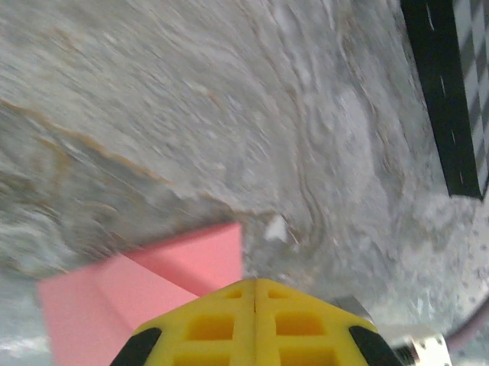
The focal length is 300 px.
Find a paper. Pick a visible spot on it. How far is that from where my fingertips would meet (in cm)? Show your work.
Where the fingertips would meet: at (252, 296), depth ≈ 9.3 cm
Paper: at (153, 275), depth ≈ 14.6 cm
Ahead = object depth - fingertip depth = 14.6 - 9.3 = 5.3 cm
Right of the fingertips ≈ -4.7 cm
Down from the fingertips ≈ 1.0 cm
Distance = sqrt(ahead^2 + right^2 + down^2) = sqrt(5.3^2 + (-4.7)^2 + 1.0^2) = 7.2 cm
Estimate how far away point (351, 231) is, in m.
0.272
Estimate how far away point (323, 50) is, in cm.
21.2
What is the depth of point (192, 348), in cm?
5.8
